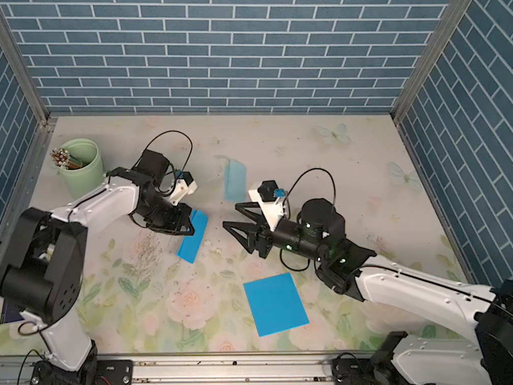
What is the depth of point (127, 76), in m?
1.152
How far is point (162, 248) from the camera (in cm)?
93.6
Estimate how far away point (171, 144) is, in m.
1.156
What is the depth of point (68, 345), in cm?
58.9
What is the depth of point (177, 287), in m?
0.874
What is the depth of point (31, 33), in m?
1.038
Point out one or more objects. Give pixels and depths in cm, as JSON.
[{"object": "aluminium mounting rail", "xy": [283, 378], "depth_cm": 76.0}]
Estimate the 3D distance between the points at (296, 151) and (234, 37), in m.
0.396
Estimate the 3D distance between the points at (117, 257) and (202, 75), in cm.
57.9
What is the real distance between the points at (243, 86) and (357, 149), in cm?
40.2
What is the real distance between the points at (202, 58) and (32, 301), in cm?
81.0
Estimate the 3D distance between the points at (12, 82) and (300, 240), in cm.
92.5
